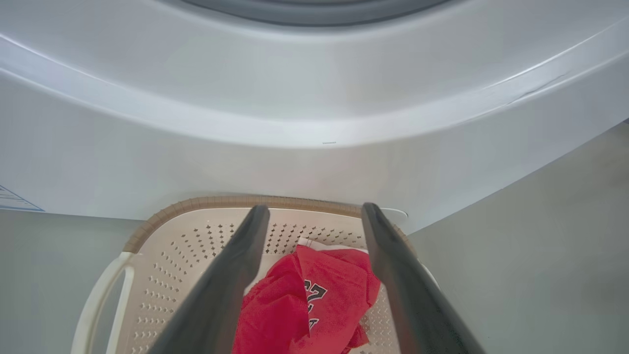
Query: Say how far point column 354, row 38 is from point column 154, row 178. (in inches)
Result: Around 8.3in
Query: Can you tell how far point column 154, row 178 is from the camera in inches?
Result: Around 8.8in
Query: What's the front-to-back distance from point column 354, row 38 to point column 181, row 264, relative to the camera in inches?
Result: Around 6.6in
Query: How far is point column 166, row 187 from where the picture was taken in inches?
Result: Around 9.4in
